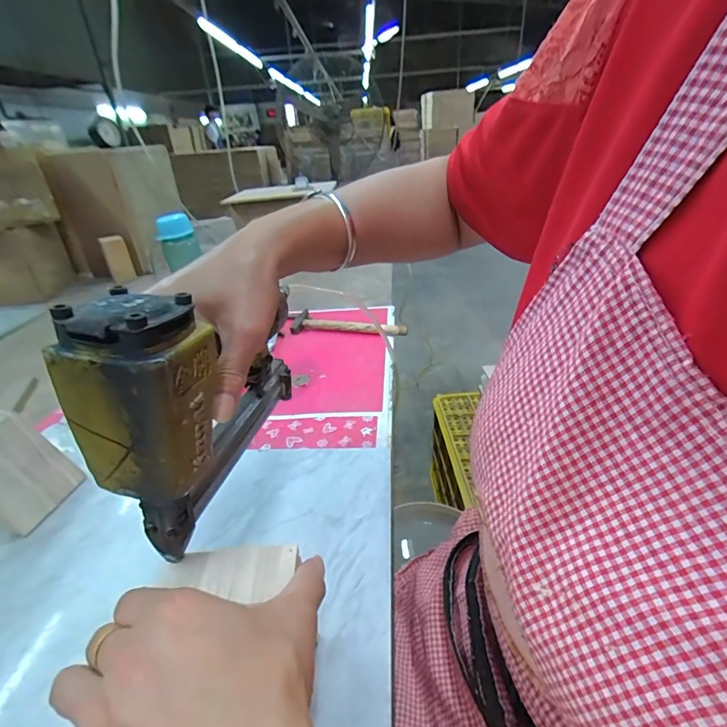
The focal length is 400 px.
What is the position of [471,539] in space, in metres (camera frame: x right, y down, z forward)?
(0.098, 0.160, 0.365)

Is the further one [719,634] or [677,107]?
[677,107]

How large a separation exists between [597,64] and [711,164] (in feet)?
0.298

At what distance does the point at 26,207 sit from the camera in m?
1.129

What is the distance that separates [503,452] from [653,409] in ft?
0.231

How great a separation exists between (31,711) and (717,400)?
461 millimetres

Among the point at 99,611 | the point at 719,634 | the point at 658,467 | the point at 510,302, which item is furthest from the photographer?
the point at 510,302

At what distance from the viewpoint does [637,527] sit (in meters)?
0.148

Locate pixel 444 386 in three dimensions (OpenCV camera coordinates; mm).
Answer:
(375, 106, 1870)

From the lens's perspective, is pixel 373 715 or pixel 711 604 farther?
pixel 373 715

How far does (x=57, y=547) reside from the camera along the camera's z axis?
1.365ft

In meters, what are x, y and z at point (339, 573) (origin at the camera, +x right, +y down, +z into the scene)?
(-0.022, 0.194, 0.374)

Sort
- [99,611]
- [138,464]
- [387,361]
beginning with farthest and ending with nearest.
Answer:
[387,361] > [99,611] > [138,464]

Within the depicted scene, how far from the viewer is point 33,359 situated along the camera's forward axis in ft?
2.841

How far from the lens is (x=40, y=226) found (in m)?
1.177

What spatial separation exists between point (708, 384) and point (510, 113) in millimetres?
212

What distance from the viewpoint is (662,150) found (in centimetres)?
17.0

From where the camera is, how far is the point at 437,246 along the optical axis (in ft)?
1.250

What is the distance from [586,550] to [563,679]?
47 mm

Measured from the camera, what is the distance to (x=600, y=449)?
0.166 m

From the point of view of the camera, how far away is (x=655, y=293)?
0.519 ft

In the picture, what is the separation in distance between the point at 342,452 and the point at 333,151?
2.077 metres
